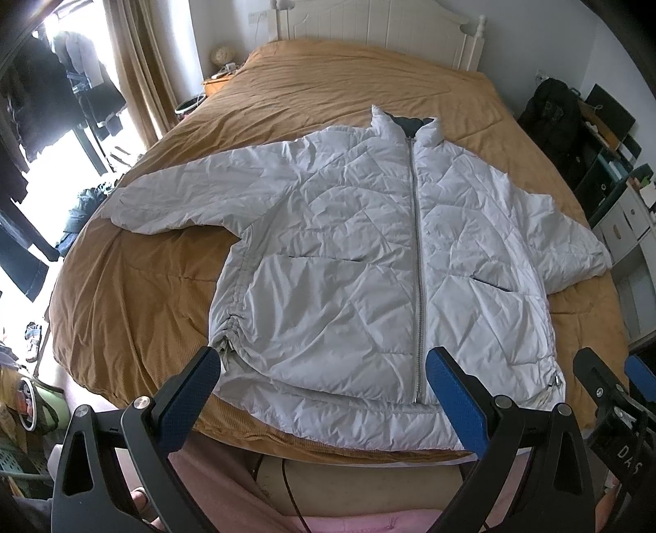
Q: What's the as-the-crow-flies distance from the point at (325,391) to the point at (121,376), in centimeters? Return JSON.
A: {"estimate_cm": 31.4}
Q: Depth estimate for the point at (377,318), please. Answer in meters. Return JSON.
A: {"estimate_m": 0.312}
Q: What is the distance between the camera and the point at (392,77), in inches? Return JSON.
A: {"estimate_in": 35.1}
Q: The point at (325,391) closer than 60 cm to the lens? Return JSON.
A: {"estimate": true}
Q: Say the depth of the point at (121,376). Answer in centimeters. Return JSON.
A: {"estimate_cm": 27.1}
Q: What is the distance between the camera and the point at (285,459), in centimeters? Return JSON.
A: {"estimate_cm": 32.9}
